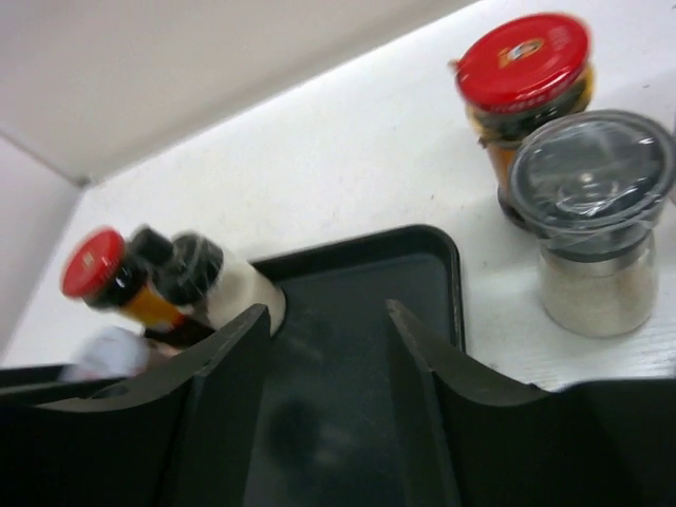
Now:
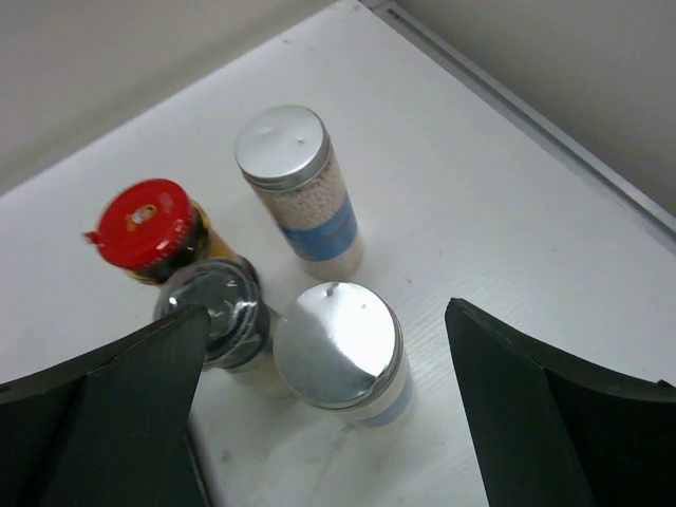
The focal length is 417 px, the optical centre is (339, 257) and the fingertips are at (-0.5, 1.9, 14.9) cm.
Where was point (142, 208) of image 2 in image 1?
[524, 43]
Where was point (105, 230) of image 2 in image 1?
[470, 64]
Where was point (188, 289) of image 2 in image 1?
[567, 143]
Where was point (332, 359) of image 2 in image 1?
out of view
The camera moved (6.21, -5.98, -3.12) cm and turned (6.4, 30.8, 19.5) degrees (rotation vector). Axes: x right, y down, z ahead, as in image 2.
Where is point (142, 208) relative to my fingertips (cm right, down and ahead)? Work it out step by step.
Match in image 1: (524, 43)
Lens distortion: small
Corrected for the turn = (524, 43) rotated by (-6.4, -30.8, -19.5) degrees = (223, 98)
Parallax in y = 98 − 208 = -110 px
Pixels from centre = 98 − 257 = -159 px
Depth = (focal length × move down − pixels from centre × move ahead) ÷ parallax = (417 × (-5.98) − (-159) × (-3.12)) ÷ (-110) = (-2493.66 − 496.08) ÷ (-110) = -2989.74 ÷ (-110) = 27.2 cm
Right of the camera ≈ -13.0 cm
Down from the camera ≈ -3.2 cm
Offset = (right, down, depth) − fingertips = (-13.0, -3.2, 27.2) − (-0.5, 1.9, 14.9) = (-12.5, -5.1, 12.3) cm
Between the fingers? no
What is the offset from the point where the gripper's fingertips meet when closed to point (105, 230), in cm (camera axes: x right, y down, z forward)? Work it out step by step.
Match in image 1: (470, 64)
Lens distortion: small
Corrected for the turn = (470, 64) rotated by (-6.4, -30.8, -19.5) degrees = (180, 122)
Parallax in y = 122 − 230 = -108 px
Pixels from centre = 122 − 257 = -135 px
Depth = (focal length × move down − pixels from centre × move ahead) ÷ parallax = (417 × (-5.98) − (-135) × (-3.12)) ÷ (-108) = (-2493.66 − 421.2) ÷ (-108) = -2914.86 ÷ (-108) = 27.0 cm
Right of the camera ≈ -15.4 cm
Down from the camera ≈ -1.7 cm
Offset = (right, down, depth) − fingertips = (-15.4, -1.7, 27.0) − (-0.5, 1.9, 14.9) = (-14.9, -3.6, 12.1) cm
Between the fingers? no
